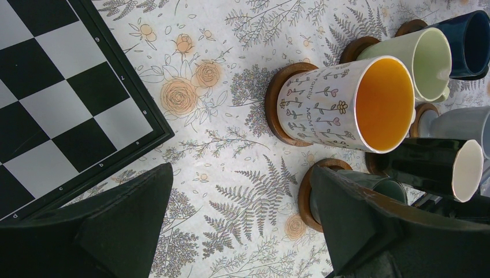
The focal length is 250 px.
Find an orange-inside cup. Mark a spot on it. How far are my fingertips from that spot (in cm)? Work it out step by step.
Where the fingertips would meet: pixel (242, 173), depth: about 14.9 cm
Orange-inside cup: pixel (385, 101), depth: about 25.7 cm
Forward = object depth - fingertip depth = 25.7 - 14.9 = 10.8 cm
Right of the fingertips: about 14.7 cm
Down from the fingertips: about -6.1 cm
Straight-line distance = sqrt(forward^2 + right^2 + down^2) = sqrt(10.8^2 + 14.7^2 + (-6.1)^2) = 19.2 cm
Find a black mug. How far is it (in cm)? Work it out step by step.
Location: (436, 164)
Opposite edges: (420, 190), (435, 138)
Span in pixels = sqrt((435 - 420)^2 + (190 - 138)^2) = 54 px
Physical span: about 7.5 cm
Distance = focal length * physical span / span in pixels = 250 * 7.5 / 54 = 34.7 cm
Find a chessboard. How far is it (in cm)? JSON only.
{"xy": [82, 121], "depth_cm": 20.9}
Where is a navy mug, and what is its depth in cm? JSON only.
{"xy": [465, 29], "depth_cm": 33.5}
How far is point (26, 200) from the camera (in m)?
0.197
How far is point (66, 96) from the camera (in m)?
0.202
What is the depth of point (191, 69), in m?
0.267
